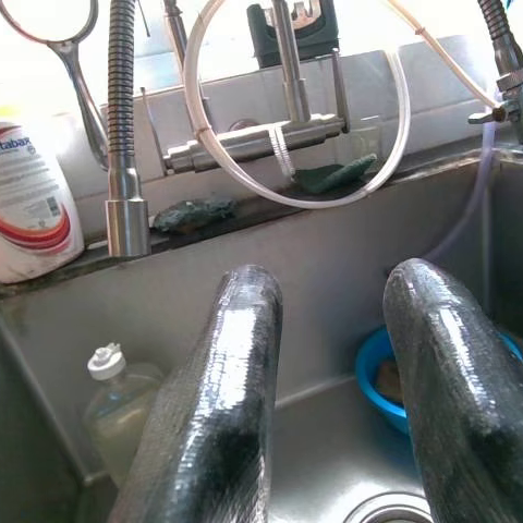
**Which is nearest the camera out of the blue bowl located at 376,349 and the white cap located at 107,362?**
white cap

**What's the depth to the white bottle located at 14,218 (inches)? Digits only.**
13.9

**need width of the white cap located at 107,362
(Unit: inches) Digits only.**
1.1

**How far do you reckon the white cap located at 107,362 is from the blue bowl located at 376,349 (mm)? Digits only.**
270

